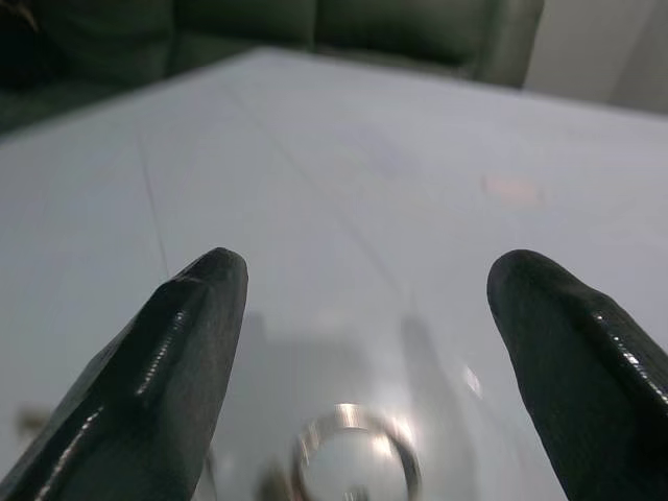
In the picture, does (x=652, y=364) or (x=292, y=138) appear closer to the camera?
(x=652, y=364)

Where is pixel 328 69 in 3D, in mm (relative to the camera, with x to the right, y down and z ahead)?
(-8, -293, 709)

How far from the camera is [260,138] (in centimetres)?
36.9

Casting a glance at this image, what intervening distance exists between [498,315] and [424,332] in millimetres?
86

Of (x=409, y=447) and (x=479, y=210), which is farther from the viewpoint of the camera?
(x=479, y=210)

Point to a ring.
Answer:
(355, 463)

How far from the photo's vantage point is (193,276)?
80 mm

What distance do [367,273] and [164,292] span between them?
153 millimetres

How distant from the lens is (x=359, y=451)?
0.14m

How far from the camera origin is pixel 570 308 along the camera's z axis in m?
0.07

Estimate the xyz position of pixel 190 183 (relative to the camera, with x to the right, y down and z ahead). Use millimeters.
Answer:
(-95, -41, 281)

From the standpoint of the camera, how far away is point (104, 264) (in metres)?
0.20

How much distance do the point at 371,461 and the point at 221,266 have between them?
0.09 meters

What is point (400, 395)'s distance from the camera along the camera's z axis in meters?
0.16

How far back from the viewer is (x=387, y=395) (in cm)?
15.6

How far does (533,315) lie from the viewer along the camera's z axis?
0.273ft

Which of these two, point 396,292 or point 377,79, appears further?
point 377,79
